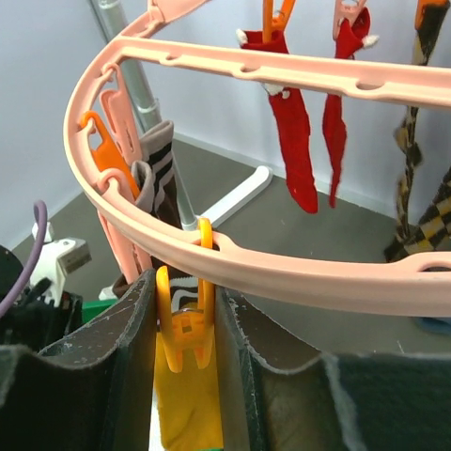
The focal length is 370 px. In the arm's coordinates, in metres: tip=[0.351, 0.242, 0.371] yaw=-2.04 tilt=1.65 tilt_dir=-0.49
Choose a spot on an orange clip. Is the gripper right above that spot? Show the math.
Orange clip: at (188, 328)
Spot straight below the gripper: (188, 278)
Gap right in the picture ≈ 0.001 m
Gap up in the picture ≈ -0.023 m
Picture right, in the arm's axes = (cos(yaw), sin(yaw)) = (cos(-2.04), sin(-2.04)) = (-0.452, -0.892)
Picture up, in the arm's axes = (-sin(yaw), cos(yaw)) = (0.892, -0.452)
Move = gap right * picture right + gap up * picture up = 0.001 * (-0.452, -0.892) + (-0.023) * (0.892, -0.452) = (-0.021, 0.010) m
Goal = tip + move = (0.351, 0.242) + (-0.021, 0.010) = (0.330, 0.252) m
Distance to move = sqrt((-0.021)^2 + 0.010^2) = 0.023 m
Lined up (within 0.02 m)? 0.023 >= 0.02, so no
